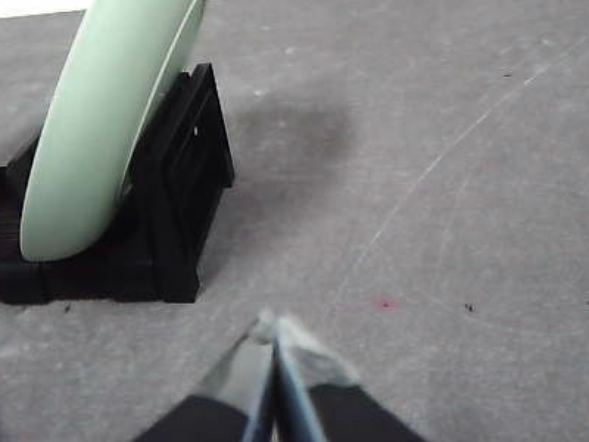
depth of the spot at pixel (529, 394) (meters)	0.260
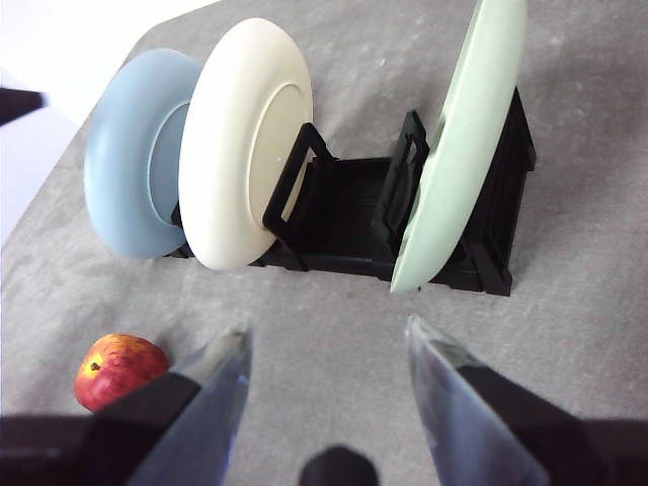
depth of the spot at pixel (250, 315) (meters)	0.424
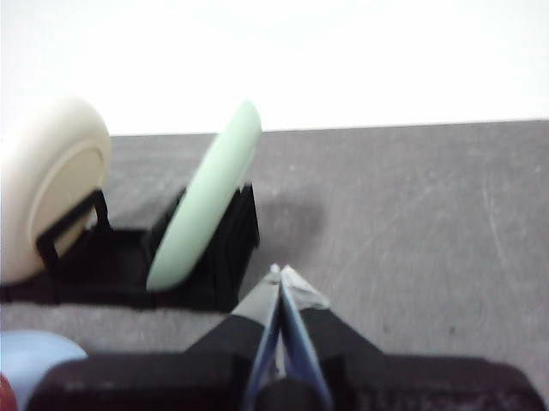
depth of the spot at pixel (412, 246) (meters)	0.418
